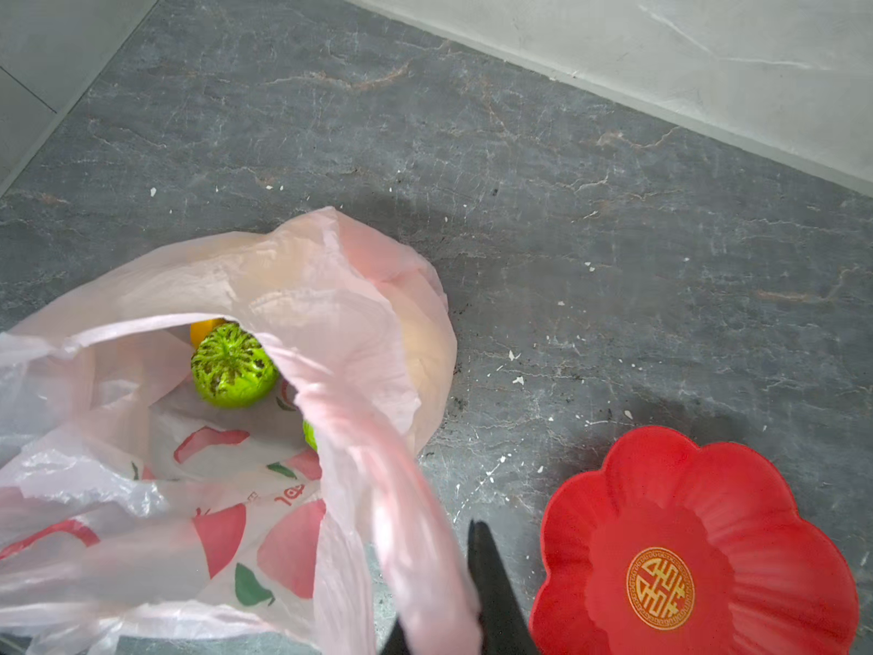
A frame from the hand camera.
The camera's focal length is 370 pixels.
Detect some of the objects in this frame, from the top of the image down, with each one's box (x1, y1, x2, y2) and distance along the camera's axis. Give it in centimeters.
1. green fruit: [192, 323, 279, 408], 28.7 cm
2. red flower-shaped plate: [530, 427, 859, 655], 33.3 cm

